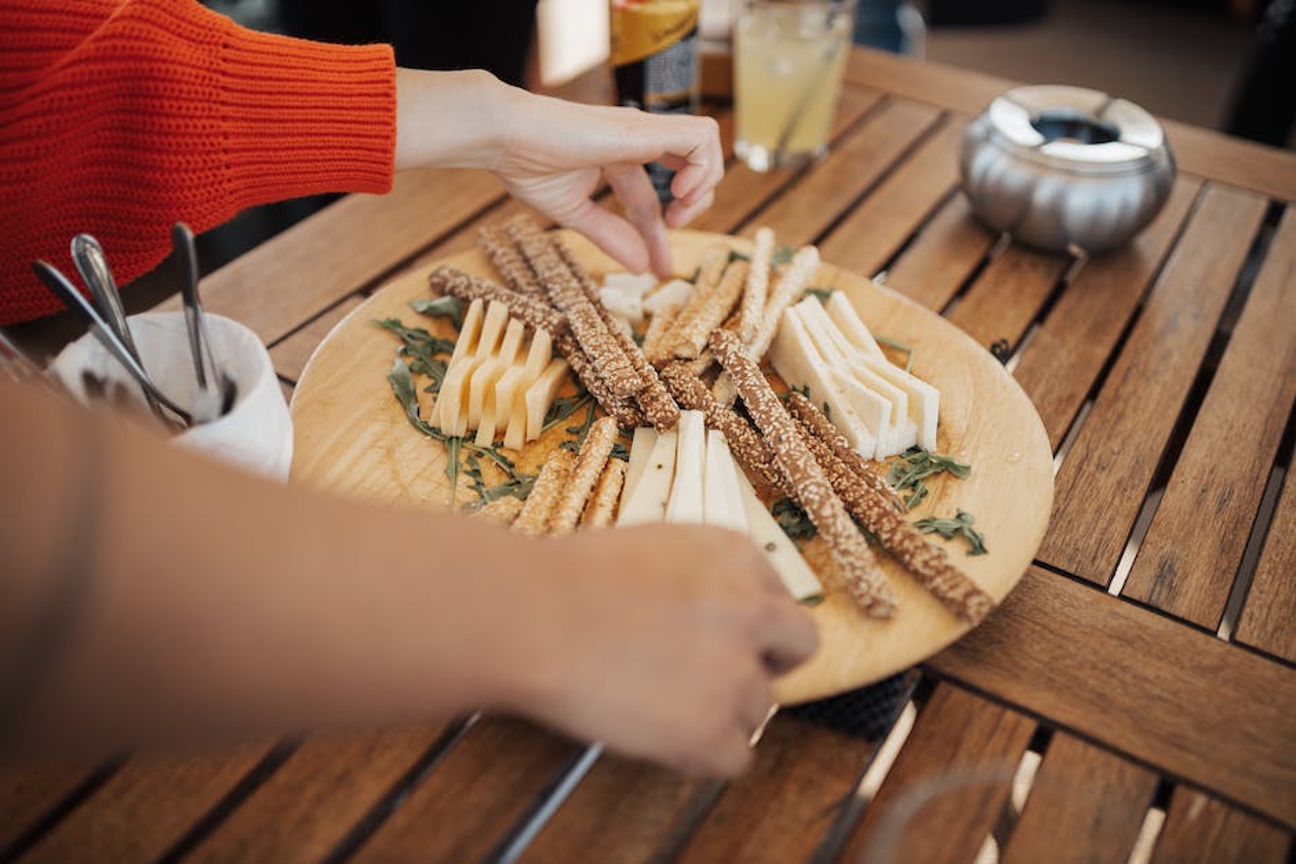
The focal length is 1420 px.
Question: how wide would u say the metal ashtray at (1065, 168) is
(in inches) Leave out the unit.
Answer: 4.2

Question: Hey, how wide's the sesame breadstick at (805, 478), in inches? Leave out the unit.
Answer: 0.5

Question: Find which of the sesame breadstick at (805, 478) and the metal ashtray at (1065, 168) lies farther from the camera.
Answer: metal ashtray

